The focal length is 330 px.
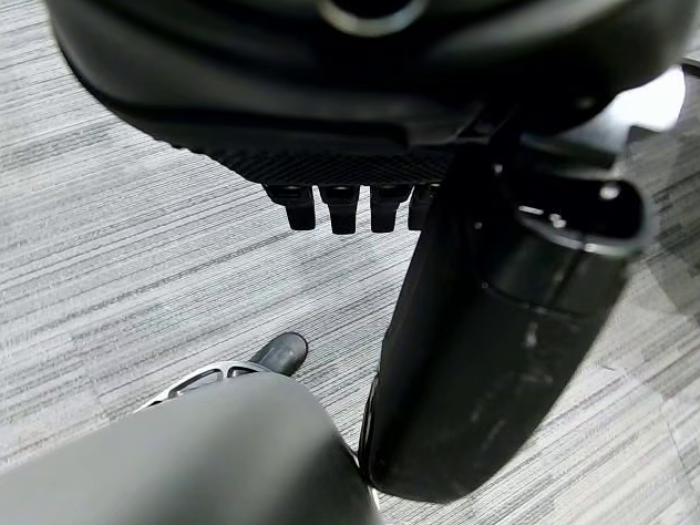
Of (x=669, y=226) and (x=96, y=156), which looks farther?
(x=669, y=226)

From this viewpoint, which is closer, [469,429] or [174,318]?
[469,429]

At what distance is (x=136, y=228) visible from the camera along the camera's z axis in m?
0.598

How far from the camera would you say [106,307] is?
1.874 feet

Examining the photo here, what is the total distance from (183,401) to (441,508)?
2.215 ft

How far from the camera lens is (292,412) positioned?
0.380 ft

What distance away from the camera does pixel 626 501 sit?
66.5cm

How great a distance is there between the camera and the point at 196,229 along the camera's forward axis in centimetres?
61.4

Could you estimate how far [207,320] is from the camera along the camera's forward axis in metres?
0.595

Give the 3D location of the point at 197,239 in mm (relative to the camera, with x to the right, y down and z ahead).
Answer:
(-268, -39, 612)

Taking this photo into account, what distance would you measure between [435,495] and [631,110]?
81mm

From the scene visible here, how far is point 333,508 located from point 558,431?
2.538 ft

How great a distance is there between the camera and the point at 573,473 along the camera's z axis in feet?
2.155

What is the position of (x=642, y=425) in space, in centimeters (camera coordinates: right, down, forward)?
(63.9, 35.6, 69.7)

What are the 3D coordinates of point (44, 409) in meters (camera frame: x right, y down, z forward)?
(-0.471, 0.227, 0.533)

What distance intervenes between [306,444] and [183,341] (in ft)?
1.823

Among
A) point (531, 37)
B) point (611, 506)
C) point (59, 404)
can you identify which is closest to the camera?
point (531, 37)

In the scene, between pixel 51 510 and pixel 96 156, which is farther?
pixel 96 156

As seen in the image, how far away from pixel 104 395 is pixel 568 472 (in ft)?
2.848

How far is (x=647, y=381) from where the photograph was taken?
0.716 m

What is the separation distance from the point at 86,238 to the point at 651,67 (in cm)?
71.7

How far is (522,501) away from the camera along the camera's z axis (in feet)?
2.073

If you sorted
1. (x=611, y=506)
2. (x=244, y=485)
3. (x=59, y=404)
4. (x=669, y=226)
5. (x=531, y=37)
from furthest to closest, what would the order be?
1. (x=669, y=226)
2. (x=611, y=506)
3. (x=59, y=404)
4. (x=244, y=485)
5. (x=531, y=37)
